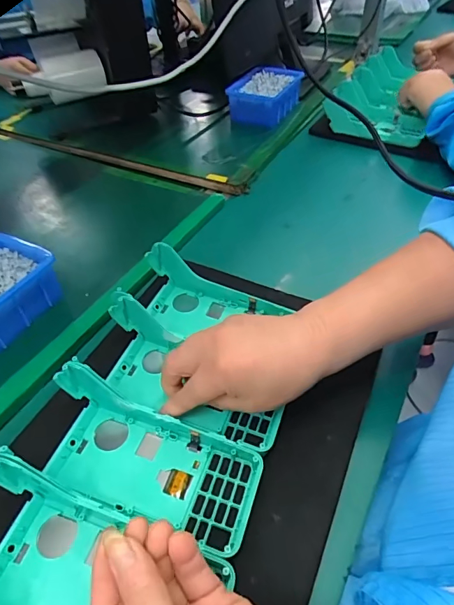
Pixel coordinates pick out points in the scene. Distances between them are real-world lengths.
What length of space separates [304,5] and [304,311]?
2.643 feet

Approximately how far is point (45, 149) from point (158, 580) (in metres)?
0.682

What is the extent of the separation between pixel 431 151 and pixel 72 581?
2.267ft

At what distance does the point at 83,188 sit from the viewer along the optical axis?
0.632 m

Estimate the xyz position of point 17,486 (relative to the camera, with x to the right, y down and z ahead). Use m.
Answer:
(-0.144, 0.127, 0.279)

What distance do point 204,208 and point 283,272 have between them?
0.135 meters

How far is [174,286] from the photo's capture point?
0.437m

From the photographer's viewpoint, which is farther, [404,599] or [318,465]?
[318,465]

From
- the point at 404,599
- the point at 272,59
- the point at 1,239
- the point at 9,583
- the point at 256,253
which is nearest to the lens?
the point at 404,599

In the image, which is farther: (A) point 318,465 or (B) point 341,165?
(B) point 341,165

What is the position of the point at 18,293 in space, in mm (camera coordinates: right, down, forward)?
(-192, -9, 374)

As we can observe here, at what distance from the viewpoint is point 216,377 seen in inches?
11.56

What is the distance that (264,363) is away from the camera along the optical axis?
11.41 inches

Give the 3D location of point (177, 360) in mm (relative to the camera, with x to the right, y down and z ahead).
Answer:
(-38, 45, 314)

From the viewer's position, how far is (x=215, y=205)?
54.8cm

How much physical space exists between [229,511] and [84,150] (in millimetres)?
617

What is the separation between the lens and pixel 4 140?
2.349ft

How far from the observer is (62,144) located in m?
0.711

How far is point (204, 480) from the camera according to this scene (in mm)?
306

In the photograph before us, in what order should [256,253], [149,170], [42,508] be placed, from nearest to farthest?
[42,508]
[256,253]
[149,170]

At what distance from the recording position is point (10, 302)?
37.2 cm

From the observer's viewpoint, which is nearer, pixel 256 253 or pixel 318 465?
pixel 318 465

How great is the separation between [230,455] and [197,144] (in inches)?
20.26
